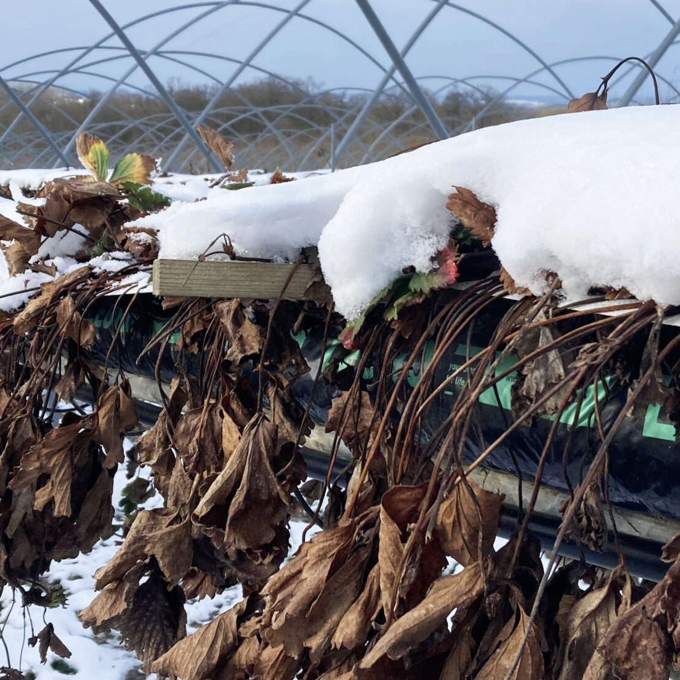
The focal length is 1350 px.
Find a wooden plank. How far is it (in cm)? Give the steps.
Pixel: (233, 279)
Opposite edges: (154, 278), (321, 281)
Size in pixels = √((321 − 154)² + (281 − 278)²) = 167 px
Real size ≈ 17.4 cm
Depth = focal length × real size / size in pixels = 1350 × 17.4 / 167 = 140.7 cm
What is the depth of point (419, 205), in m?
1.24
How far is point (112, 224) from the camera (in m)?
1.77
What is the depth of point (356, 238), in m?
1.25
